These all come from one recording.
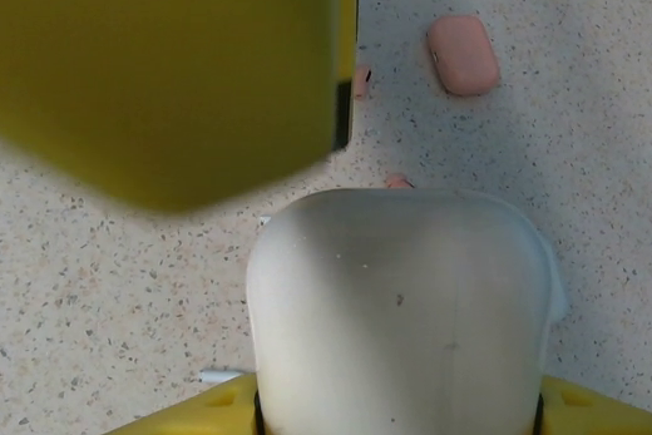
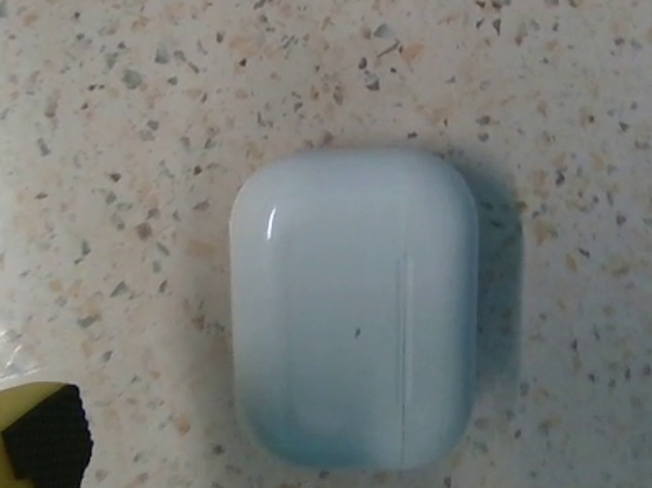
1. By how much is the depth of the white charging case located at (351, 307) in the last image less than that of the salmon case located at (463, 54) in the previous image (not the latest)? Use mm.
231 mm
